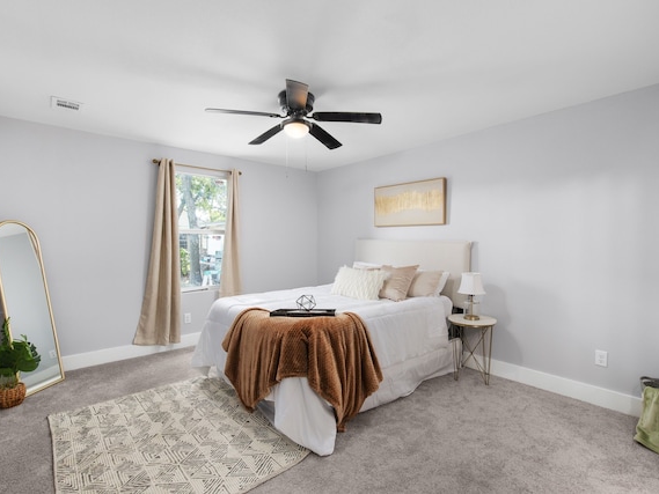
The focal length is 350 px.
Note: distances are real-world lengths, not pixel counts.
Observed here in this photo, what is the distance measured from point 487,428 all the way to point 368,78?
2626 mm

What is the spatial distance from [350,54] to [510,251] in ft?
7.76

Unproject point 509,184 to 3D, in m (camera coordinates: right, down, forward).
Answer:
(1.76, -0.61, 3.35)

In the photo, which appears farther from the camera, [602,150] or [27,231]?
[27,231]

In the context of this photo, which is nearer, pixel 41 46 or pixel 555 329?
pixel 41 46

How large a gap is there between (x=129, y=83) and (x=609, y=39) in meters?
3.17

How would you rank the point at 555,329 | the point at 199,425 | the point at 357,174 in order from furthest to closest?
the point at 357,174
the point at 555,329
the point at 199,425

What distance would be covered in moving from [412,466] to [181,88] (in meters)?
3.05

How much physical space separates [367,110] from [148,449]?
300 cm

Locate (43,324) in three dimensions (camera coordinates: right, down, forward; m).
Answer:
(-2.70, 0.73, 3.38)

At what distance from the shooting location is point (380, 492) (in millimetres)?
1833

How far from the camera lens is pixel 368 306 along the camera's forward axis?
3.13 metres

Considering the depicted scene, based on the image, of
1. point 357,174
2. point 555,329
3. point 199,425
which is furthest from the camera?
point 357,174

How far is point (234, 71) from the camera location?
94.1 inches

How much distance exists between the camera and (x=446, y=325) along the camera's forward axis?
341 centimetres

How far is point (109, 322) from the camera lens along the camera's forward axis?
12.8 ft

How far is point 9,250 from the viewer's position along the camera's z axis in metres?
3.24

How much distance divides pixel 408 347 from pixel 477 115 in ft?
7.18

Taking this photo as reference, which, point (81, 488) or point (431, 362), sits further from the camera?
point (431, 362)

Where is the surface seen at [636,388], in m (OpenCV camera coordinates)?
(2.36, 1.08, 2.60)

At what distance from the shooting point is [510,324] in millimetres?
3344

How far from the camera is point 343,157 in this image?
4.73m

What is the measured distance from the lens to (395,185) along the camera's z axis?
14.3ft
